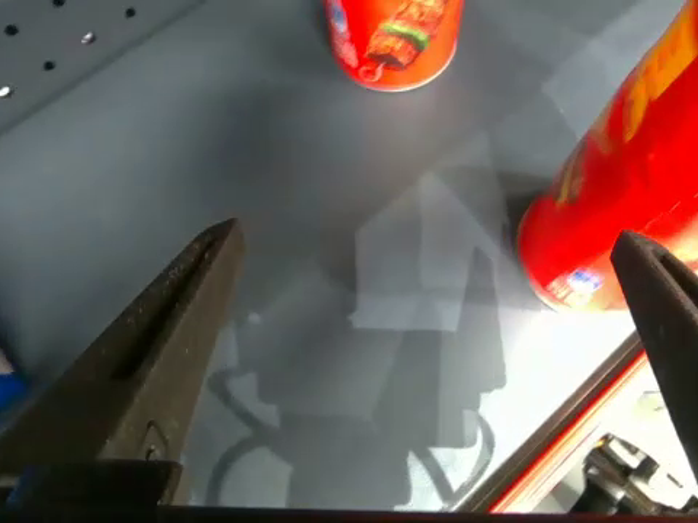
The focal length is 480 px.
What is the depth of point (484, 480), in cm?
19.9
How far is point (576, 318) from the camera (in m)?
0.218
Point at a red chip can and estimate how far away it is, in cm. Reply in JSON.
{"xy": [394, 35], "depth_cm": 22.1}
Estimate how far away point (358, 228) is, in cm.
23.1
